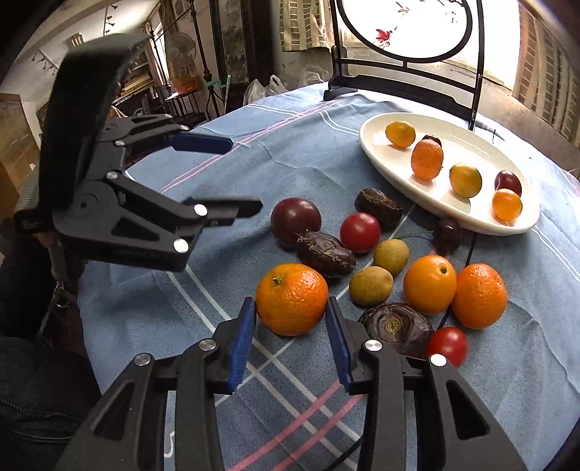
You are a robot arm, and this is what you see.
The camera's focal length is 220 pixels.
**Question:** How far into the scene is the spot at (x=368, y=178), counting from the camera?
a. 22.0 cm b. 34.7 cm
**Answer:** a. 22.0 cm

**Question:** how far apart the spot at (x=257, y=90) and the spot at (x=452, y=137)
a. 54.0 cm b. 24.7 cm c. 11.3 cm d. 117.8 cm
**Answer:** d. 117.8 cm

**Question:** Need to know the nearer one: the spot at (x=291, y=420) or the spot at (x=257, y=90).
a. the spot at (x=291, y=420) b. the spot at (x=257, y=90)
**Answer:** a. the spot at (x=291, y=420)

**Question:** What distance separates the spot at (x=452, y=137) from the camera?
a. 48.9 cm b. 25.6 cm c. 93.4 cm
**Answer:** b. 25.6 cm

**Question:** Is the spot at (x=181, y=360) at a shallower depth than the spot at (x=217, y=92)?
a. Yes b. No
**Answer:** a. Yes

